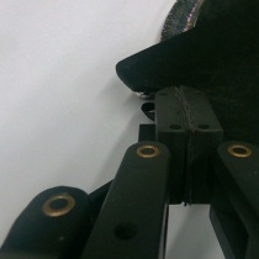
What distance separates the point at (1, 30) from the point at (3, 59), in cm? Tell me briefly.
Estimated: 2.0 cm.
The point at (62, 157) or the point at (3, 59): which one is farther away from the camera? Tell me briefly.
The point at (3, 59) is the more distant one.
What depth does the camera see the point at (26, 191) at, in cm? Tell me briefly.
Estimated at 10.7 cm.
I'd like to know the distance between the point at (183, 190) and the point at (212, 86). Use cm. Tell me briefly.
Best guess: 4.6 cm.
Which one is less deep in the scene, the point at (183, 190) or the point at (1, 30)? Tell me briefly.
The point at (183, 190) is in front.
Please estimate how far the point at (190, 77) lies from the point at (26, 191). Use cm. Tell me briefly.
Around 7.8 cm, point to point.
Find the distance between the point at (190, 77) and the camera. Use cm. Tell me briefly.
Maybe 10.7 cm.
